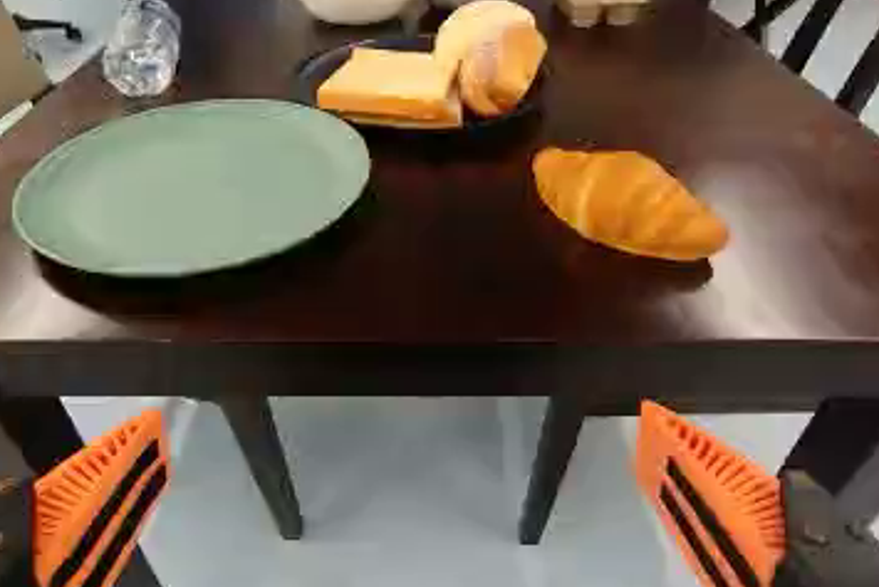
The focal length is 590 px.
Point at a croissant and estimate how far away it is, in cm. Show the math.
Position in the image: (627, 201)
Edges: (533, 178), (723, 225)
Apparent size = √((723 - 533)² + (225 - 178)²) = 196 px
Actual size ≈ 12.8 cm
Depth = focal length × actual size / apparent size = 590 × 12.8 / 196 = 38.5 cm
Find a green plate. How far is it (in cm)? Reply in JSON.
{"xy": [196, 186], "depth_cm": 44.4}
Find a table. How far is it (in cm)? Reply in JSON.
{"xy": [456, 313], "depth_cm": 34.5}
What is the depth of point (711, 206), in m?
0.43
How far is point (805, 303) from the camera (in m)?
0.35
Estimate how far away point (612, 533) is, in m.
0.93
